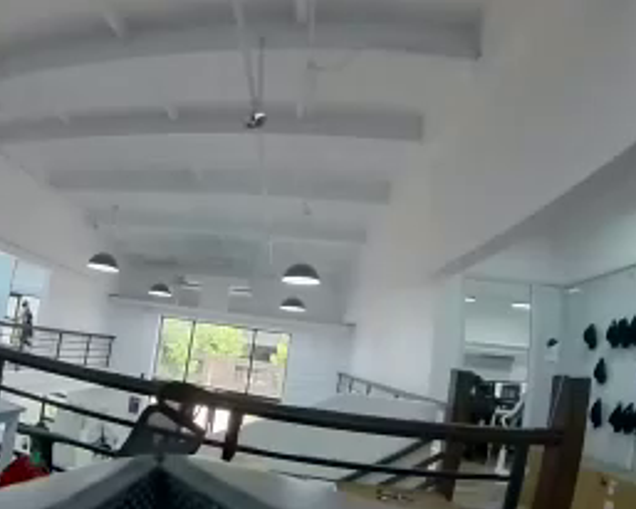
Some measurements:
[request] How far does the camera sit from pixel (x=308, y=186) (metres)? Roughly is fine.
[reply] 5.59m.
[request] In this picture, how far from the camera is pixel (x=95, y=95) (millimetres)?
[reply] 3461mm.
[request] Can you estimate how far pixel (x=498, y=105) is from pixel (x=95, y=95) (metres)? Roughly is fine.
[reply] 3.82m.
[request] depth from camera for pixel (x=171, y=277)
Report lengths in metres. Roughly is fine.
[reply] 5.96m.
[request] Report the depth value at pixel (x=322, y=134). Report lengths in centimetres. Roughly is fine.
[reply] 420cm.
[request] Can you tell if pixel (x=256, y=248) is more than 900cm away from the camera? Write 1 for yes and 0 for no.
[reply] 0
